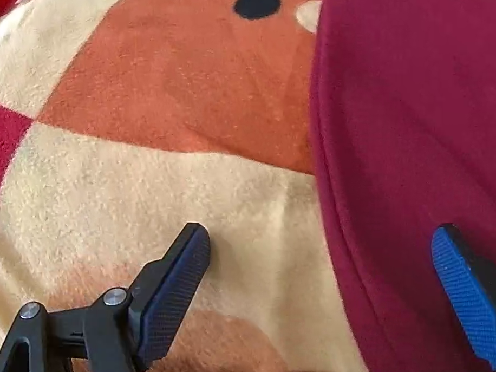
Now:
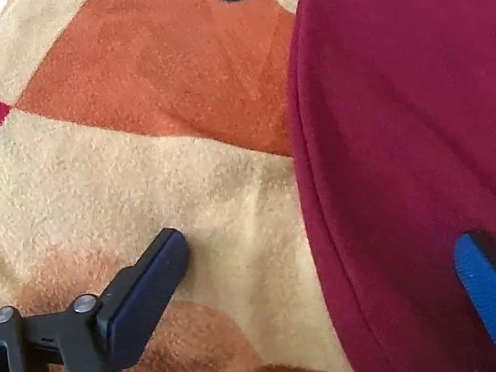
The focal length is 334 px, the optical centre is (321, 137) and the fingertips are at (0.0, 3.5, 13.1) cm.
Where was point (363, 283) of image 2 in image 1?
[378, 293]
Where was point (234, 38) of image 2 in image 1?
[256, 57]
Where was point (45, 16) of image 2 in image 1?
[65, 28]
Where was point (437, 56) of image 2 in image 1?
[448, 72]
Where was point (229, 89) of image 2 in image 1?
[254, 108]
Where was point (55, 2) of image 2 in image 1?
[74, 15]
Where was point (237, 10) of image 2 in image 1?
[258, 28]
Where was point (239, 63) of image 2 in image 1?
[262, 82]
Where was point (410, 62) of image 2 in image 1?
[424, 81]
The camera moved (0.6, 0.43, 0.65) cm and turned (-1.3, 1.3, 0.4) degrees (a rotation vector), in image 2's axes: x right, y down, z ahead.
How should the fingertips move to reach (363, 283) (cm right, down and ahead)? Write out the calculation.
In image 1: (378, 293)
Lens distortion: too large to triangulate
Estimated depth ~ 10.1 cm
Right of the camera ~ 1.4 cm
Down from the camera ~ 4.8 cm
From the fingertips = (right, down, depth) - fingertips = (1.4, 4.8, 10.1) - (0.0, 3.5, 13.1) = (1.4, 1.3, -3.0) cm
If I closed now, would that point be between the fingertips? maybe
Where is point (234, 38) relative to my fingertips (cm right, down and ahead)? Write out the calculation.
In image 1: (256, 57)
Lens distortion: too large to triangulate
Estimated depth ~ 15.6 cm
Right of the camera ~ -4.3 cm
Down from the camera ~ -4.8 cm
From the fingertips = (right, down, depth) - fingertips = (-4.3, -4.8, 15.6) - (0.0, 3.5, 13.1) = (-4.3, -8.3, 2.5) cm
If I closed now, would that point be between the fingertips? no
